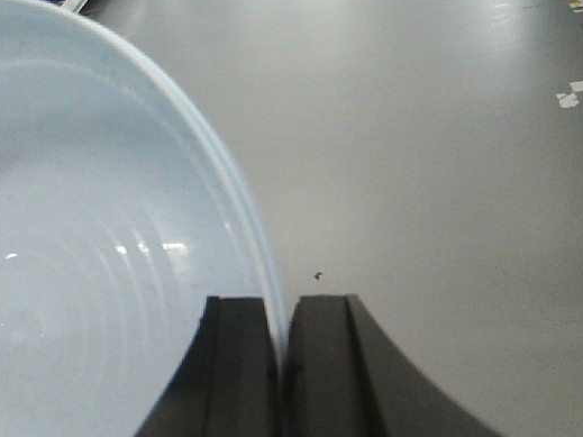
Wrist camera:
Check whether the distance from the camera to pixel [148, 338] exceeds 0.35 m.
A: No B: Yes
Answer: A
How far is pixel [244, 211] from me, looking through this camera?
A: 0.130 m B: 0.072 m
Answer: A
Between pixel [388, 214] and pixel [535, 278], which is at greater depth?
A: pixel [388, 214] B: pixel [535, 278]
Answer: A
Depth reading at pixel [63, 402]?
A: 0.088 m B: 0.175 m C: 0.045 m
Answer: B
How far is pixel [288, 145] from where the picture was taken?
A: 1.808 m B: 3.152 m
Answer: A
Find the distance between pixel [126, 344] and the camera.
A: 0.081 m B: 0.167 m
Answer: B
